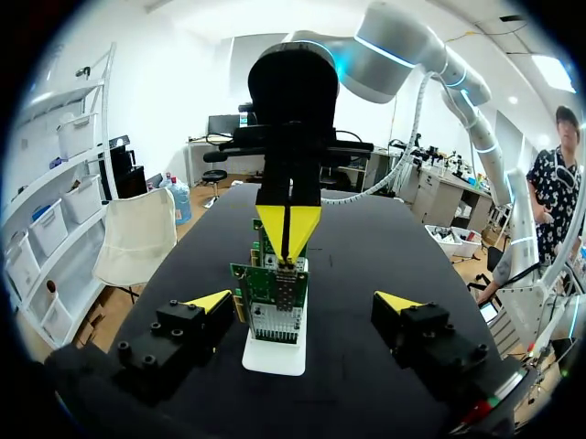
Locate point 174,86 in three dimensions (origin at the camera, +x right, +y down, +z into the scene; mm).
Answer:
(-1659, -1789, 1600)

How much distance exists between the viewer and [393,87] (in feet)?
0.655

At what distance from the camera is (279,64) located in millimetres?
101

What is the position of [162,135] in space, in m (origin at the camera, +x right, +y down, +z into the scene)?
(-1.730, -1.092, 1.740)

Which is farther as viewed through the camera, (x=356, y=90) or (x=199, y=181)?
(x=199, y=181)

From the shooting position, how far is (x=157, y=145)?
1.714 meters

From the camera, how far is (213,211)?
0.522 m

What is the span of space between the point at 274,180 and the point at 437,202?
6.683 feet

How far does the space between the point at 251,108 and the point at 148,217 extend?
1079 millimetres

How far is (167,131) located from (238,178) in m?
1.411

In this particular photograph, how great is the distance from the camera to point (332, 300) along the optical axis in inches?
11.86

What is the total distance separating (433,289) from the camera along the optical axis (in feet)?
1.049

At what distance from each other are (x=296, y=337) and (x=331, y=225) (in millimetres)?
355

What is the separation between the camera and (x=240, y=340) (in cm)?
22.0

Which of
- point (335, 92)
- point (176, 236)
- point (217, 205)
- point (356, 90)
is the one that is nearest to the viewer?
point (335, 92)

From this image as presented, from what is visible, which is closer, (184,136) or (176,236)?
(176,236)

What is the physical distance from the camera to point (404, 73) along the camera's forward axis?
174 millimetres

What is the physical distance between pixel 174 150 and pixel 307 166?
107.45 inches

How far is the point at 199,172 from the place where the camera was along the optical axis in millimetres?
2684

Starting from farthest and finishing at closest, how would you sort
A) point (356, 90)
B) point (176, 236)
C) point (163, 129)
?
point (163, 129) → point (176, 236) → point (356, 90)

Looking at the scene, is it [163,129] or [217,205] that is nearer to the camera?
[217,205]

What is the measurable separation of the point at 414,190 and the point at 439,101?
182.6cm

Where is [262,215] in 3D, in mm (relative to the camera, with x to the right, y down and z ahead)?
(-28, -6, 134)
